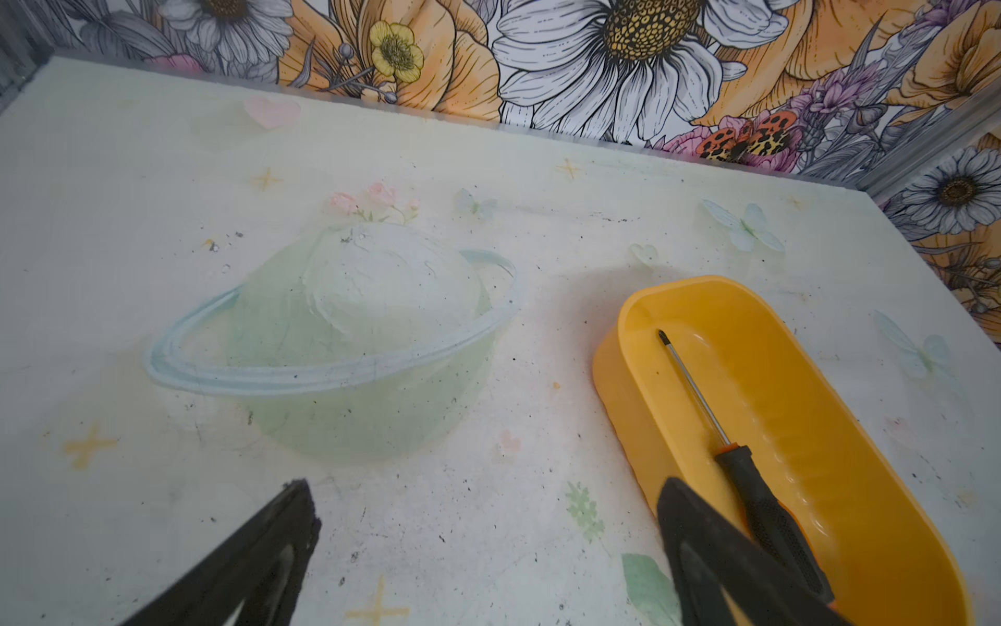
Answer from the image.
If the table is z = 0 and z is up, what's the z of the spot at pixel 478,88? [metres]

0.026 metres

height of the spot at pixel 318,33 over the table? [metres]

0.047 metres

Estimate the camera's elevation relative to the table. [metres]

0.259 metres

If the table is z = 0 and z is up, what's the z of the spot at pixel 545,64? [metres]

0.066 metres

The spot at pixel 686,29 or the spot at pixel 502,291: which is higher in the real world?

the spot at pixel 686,29

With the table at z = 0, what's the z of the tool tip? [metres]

0.155 metres

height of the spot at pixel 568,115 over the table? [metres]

0.015 metres

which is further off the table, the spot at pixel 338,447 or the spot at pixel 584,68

the spot at pixel 584,68

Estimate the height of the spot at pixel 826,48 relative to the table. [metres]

0.148 metres

